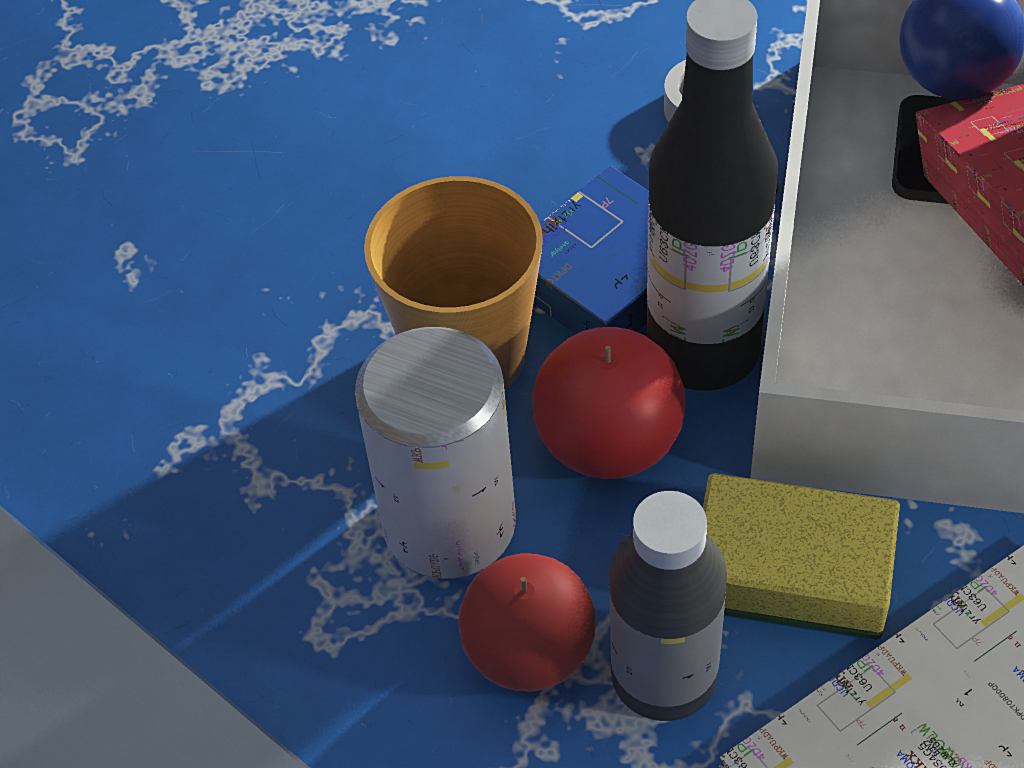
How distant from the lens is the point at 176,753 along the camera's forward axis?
32.45 inches

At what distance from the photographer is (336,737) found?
0.84 metres

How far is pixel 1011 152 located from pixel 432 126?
337 mm

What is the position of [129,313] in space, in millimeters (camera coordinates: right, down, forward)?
(-209, -39, 993)

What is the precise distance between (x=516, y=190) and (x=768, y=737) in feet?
1.19

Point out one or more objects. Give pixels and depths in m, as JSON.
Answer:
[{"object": "sponge", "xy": [804, 554], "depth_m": 0.844}, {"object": "can", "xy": [438, 450], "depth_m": 0.791}]

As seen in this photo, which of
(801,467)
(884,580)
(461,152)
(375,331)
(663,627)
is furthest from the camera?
(461,152)

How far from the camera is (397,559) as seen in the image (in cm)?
88.7

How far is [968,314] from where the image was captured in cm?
96.0

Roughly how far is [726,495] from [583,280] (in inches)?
6.01

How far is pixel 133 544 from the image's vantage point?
0.91 m

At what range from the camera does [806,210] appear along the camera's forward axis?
1.01 metres

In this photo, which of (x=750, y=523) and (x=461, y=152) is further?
(x=461, y=152)

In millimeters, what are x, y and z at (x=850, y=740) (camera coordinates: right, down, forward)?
(152, 160, 813)

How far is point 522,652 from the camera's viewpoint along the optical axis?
80.6 centimetres

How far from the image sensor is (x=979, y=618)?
84.6cm

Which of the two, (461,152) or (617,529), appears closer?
(617,529)

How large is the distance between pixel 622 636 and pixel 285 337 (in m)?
0.29
